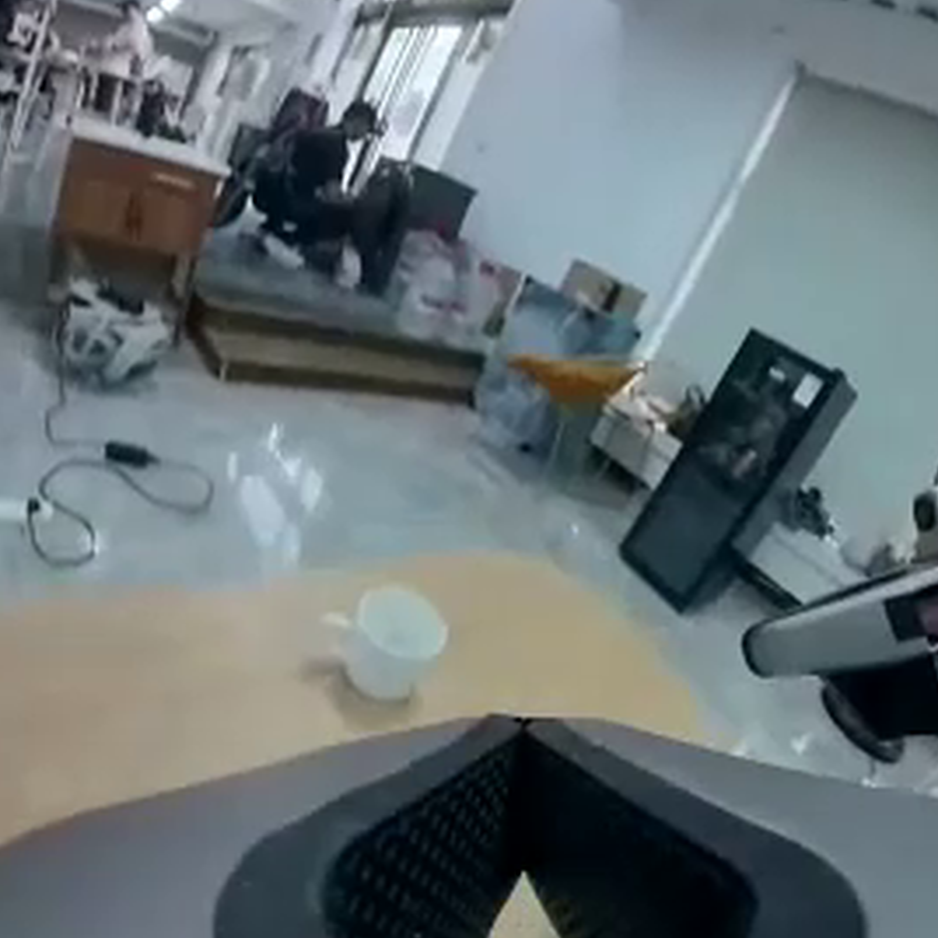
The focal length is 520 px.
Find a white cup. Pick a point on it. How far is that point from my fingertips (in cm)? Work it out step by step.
Where the fingertips would meet: pixel (569, 688), depth: about 11.0 cm
White cup: pixel (393, 635), depth: about 56.6 cm
Forward = object depth - fingertip depth = 56.6 - 11.0 = 45.6 cm
Right of the fingertips: about -16.6 cm
Down from the fingertips: about 16.1 cm
Distance = sqrt(forward^2 + right^2 + down^2) = sqrt(45.6^2 + (-16.6)^2 + 16.1^2) = 51.1 cm
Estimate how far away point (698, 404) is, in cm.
295.0
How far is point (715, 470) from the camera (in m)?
2.072
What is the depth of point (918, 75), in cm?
205.7
